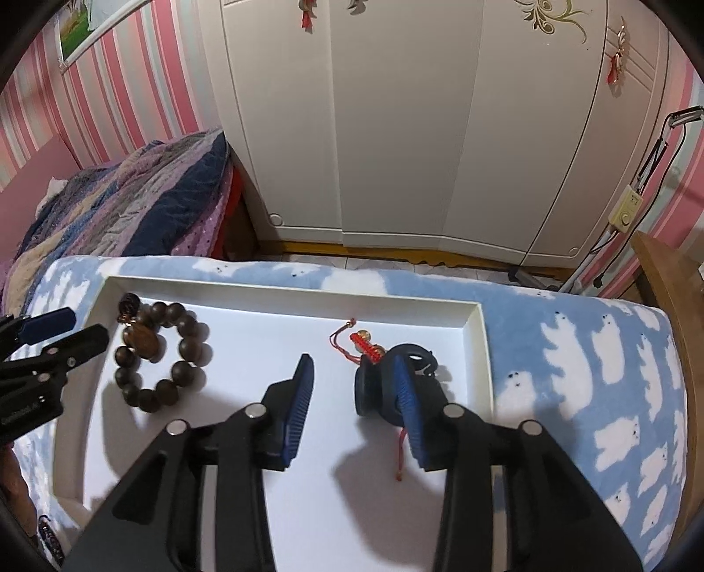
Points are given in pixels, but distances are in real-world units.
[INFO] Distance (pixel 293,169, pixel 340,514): 38 inches
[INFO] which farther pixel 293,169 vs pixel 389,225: Pixel 389,225
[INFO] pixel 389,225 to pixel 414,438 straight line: 40 inches
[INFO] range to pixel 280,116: 28 inches
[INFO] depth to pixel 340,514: 5 inches
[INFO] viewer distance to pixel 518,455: 2 inches
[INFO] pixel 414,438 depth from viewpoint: 3 inches
